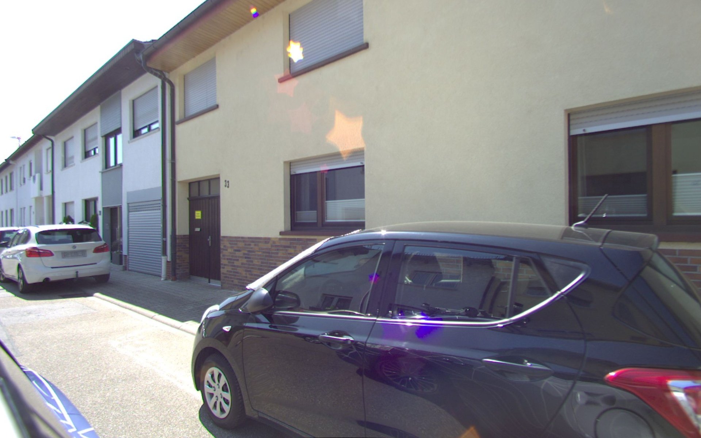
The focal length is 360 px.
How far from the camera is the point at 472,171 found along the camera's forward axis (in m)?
4.42

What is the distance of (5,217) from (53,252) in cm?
3092

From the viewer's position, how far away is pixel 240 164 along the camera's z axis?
7.63m

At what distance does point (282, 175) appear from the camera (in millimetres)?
6739

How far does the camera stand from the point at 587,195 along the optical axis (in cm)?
385

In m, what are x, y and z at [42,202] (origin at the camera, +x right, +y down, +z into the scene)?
(-18.61, -0.93, 22.43)

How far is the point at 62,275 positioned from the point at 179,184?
3295 mm

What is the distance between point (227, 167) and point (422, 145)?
15.7 ft

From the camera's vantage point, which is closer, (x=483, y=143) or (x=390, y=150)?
(x=483, y=143)

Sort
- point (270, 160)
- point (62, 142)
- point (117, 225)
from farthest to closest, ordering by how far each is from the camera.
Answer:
point (62, 142), point (117, 225), point (270, 160)

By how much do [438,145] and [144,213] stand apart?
31.5 feet

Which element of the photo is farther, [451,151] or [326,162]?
[326,162]

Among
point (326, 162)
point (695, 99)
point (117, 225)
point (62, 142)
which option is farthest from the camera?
point (62, 142)

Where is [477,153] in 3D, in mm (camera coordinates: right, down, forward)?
(1601, -752, 4396)

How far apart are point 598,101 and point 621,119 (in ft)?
0.92

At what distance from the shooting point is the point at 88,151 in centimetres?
1504

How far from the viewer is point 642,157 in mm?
6393

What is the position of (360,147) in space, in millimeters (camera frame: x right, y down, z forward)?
(234, -1043, 5532)

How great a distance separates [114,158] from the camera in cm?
1285

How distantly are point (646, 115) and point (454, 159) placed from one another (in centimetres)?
188

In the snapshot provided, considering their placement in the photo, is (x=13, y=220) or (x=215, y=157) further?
(x=13, y=220)

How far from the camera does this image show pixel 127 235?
11.8 meters

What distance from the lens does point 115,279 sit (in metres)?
10.7
